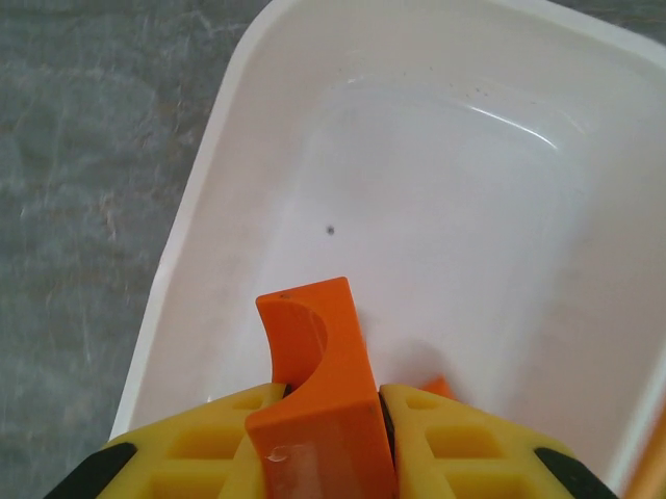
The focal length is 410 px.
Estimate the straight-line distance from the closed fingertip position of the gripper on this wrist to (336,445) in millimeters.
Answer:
32

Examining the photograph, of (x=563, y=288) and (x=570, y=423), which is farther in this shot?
(x=563, y=288)

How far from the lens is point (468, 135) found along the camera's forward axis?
0.597ft

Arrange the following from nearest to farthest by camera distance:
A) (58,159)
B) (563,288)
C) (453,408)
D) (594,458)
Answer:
1. (453,408)
2. (594,458)
3. (563,288)
4. (58,159)

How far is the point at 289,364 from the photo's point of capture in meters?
0.095

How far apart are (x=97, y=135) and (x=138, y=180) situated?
0.099ft

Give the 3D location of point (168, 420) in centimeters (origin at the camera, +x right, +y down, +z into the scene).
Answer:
(-2.8, 3.0, 7.1)

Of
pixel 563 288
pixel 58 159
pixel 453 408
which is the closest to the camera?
pixel 453 408

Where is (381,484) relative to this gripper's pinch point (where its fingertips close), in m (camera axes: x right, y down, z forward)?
(0.007, 0.003, -0.028)

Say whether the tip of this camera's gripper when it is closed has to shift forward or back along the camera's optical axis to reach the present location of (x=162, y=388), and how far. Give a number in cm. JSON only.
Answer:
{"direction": "forward", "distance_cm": 6.4}

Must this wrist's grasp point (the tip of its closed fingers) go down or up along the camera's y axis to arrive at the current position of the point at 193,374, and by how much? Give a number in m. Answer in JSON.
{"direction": "down", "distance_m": 0.021}

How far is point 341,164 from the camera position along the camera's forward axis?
188 mm

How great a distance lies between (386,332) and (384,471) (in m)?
0.129

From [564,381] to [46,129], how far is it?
0.860ft

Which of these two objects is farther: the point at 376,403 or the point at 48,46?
the point at 48,46

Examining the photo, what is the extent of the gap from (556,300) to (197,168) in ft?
0.520

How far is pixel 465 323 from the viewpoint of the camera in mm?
189

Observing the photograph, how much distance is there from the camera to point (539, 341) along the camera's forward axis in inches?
7.19

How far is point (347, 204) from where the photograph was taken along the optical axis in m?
0.190

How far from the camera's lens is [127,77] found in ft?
0.641

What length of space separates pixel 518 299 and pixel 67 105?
235 mm

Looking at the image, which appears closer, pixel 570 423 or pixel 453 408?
pixel 453 408

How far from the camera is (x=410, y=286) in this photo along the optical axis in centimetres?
19.0

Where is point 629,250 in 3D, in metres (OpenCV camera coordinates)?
(0.112, 0.000, 0.151)

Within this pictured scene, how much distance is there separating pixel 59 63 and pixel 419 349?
8.73 inches

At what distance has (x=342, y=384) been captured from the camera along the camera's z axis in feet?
0.215

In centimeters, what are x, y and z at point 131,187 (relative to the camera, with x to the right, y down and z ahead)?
(-9.6, -3.1, 19.9)
